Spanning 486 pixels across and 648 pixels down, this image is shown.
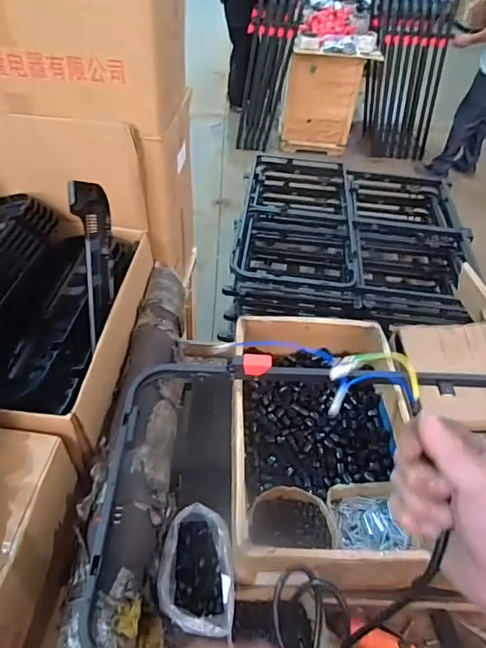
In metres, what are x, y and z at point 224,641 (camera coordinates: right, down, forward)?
(-0.030, 0.516, 0.718)

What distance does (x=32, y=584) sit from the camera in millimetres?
674

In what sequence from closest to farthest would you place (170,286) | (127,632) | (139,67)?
(127,632) → (139,67) → (170,286)

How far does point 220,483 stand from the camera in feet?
2.950

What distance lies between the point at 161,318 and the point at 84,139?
41.2 centimetres

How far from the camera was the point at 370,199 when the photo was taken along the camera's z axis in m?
2.417

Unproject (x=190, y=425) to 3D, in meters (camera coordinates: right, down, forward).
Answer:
(-0.112, 0.216, 0.936)

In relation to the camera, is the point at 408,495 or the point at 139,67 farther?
the point at 139,67

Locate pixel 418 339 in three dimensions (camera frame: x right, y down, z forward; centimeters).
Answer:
(41.8, 3.6, 105.4)

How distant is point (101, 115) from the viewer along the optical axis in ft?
2.924

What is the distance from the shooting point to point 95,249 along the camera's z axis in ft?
2.844

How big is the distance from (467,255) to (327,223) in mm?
646

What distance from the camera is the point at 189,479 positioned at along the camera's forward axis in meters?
0.906

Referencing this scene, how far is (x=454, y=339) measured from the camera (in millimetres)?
1051

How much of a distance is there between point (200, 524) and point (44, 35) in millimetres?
947

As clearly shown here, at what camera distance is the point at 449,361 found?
1031mm

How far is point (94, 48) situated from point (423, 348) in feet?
3.059

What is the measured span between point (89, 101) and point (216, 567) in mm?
916

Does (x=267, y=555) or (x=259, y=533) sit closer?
(x=267, y=555)

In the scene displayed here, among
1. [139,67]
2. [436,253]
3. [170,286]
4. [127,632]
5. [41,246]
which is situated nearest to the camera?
[127,632]

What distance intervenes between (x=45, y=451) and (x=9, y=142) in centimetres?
67.1

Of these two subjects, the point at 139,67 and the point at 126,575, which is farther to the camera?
the point at 139,67

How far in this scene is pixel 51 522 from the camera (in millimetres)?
716
